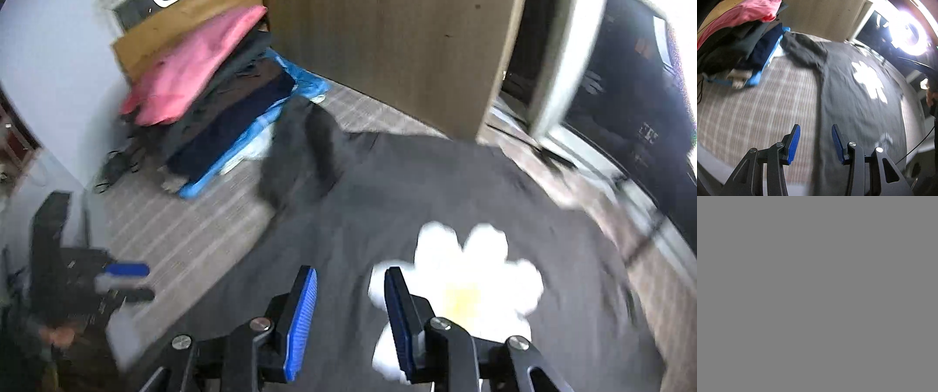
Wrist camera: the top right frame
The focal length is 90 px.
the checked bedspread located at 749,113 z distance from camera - 15.7 centimeters
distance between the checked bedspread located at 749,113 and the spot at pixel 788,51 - 21.9 centimeters
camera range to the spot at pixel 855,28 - 36.2 centimeters
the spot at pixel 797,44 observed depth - 27.0 centimeters
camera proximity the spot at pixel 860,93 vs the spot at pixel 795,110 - the spot at pixel 795,110
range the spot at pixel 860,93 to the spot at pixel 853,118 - 9.4 centimeters
